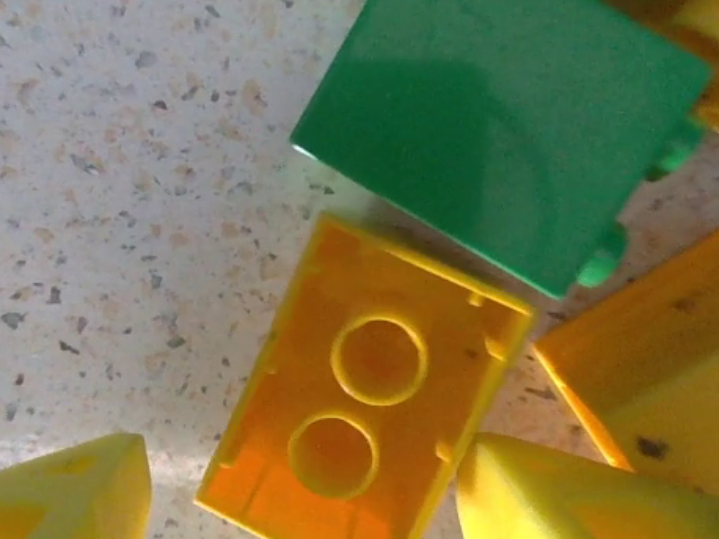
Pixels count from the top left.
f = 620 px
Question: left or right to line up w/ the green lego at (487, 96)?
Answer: right

